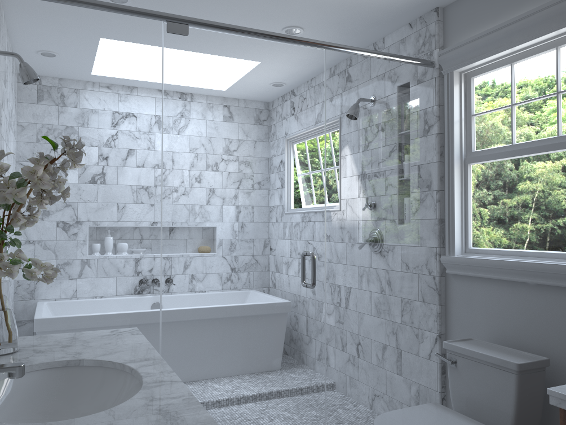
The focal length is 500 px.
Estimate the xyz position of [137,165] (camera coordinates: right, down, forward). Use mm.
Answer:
(-1908, -613, 6553)

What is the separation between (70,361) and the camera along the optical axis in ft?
5.08

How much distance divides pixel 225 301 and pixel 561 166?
11.0 m

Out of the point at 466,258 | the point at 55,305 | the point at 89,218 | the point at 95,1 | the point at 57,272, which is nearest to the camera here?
the point at 57,272

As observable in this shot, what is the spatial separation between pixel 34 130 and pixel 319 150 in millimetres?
3744

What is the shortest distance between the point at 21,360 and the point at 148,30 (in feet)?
18.3

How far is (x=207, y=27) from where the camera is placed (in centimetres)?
231

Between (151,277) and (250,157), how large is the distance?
7.34 ft

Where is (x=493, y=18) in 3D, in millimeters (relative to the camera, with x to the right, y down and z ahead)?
(1070, -983, 2540)

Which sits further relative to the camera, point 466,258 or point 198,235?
point 198,235

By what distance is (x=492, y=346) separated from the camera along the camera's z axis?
7.78ft

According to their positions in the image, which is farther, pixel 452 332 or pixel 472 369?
pixel 452 332

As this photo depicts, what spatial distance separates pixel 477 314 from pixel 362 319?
2.84 meters

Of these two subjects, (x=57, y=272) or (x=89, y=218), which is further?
(x=89, y=218)

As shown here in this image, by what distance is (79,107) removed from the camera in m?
6.73

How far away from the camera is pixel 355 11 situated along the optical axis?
9.60 feet

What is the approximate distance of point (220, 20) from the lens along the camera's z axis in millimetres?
3050

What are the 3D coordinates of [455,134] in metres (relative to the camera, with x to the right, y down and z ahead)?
(0.95, -0.43, 2.75)

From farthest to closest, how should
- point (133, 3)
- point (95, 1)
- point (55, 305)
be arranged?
point (55, 305) > point (133, 3) > point (95, 1)

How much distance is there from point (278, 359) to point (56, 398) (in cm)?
417

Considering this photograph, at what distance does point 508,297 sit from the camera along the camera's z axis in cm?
243

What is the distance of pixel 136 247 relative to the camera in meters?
6.17

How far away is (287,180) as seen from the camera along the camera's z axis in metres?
6.84
